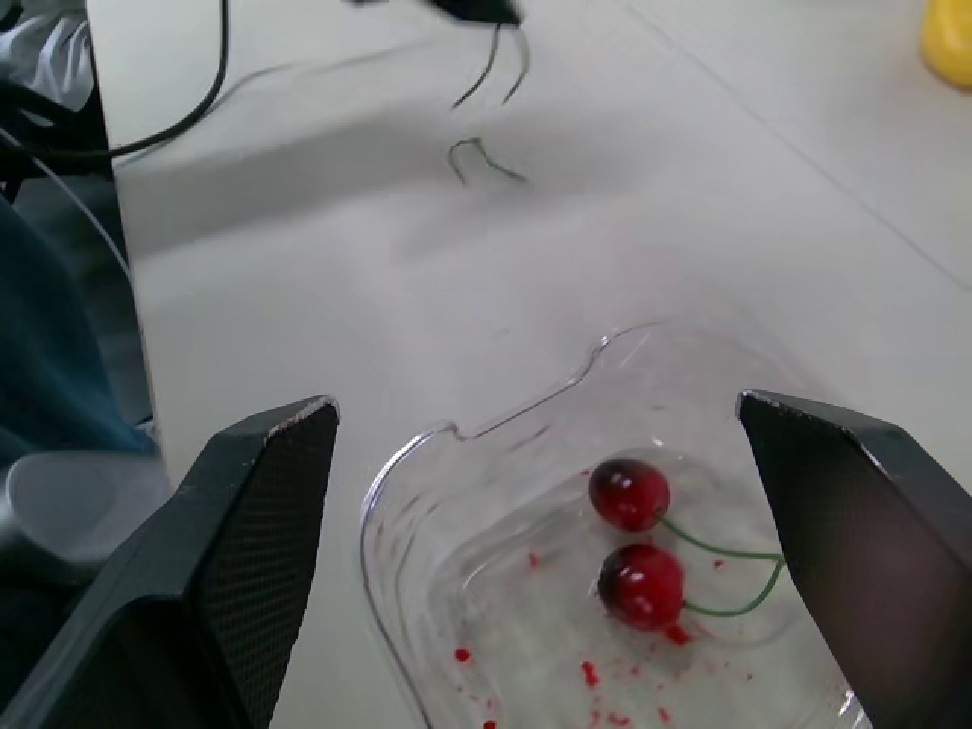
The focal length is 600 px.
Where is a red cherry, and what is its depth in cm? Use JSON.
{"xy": [629, 489], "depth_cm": 22.2}
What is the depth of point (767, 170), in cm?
35.5
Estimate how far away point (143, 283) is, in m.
0.321
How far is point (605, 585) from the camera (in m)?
0.211
